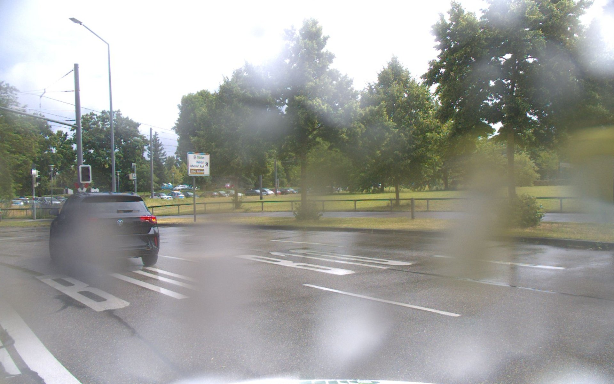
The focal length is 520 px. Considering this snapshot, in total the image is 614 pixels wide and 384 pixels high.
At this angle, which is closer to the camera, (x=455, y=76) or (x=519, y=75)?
(x=519, y=75)

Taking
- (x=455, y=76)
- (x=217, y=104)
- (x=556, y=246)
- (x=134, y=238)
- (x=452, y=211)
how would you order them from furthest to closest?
(x=217, y=104) → (x=452, y=211) → (x=455, y=76) → (x=556, y=246) → (x=134, y=238)

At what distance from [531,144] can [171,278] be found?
14.3 metres

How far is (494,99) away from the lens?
58.1ft

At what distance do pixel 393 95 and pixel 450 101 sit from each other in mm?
11470

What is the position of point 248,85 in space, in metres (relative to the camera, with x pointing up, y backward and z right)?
(4.38, -22.90, -2.80)

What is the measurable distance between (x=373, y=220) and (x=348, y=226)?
3.51 meters

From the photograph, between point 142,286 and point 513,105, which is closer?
point 142,286

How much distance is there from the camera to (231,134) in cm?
3499

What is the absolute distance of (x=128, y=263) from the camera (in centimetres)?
987

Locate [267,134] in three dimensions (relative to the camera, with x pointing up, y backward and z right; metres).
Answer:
(2.57, -25.71, -2.19)

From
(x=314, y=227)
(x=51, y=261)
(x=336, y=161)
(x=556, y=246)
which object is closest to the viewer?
(x=51, y=261)

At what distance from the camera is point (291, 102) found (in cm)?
2396

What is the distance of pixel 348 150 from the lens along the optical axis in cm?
2495

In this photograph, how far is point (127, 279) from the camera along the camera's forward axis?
9.69 meters

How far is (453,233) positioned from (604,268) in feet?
23.9

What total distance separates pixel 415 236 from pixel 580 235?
208 inches

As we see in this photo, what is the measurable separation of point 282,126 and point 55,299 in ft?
52.6

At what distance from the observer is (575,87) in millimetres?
16397

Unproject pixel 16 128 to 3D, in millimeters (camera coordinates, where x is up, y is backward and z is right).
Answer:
(5561, -49721, -28497)

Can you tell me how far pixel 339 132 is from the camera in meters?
23.3

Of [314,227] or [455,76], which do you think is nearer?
[455,76]

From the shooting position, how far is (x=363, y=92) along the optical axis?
30.1 metres
